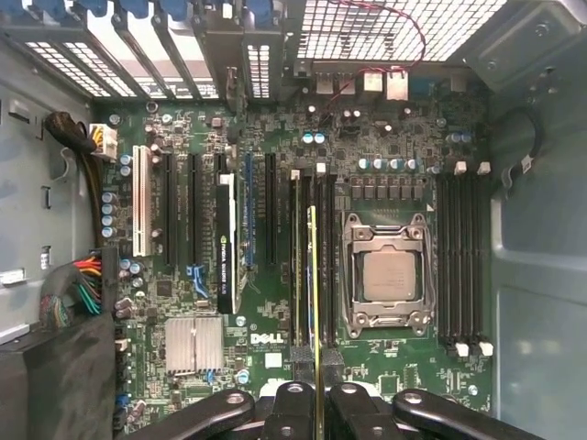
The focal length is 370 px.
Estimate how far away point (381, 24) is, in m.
0.22
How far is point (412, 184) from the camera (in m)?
0.30
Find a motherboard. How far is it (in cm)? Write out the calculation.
Location: (335, 281)
Edges: (120, 265), (487, 244)
Size in pixels = sqrt((487 - 120)^2 + (265 - 244)^2) = 368 px
True size: about 30.2 cm
Depth = focal length * true size / size in pixels = 370 * 30.2 / 368 = 30.4 cm
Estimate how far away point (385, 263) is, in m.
0.30
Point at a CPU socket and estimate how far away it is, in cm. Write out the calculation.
Location: (386, 274)
Edges: (387, 225), (387, 326)
Size in pixels = 326 - 225 = 101 px
True size: about 8.3 cm
Depth = focal length * true size / size in pixels = 370 * 8.3 / 101 = 30.4 cm
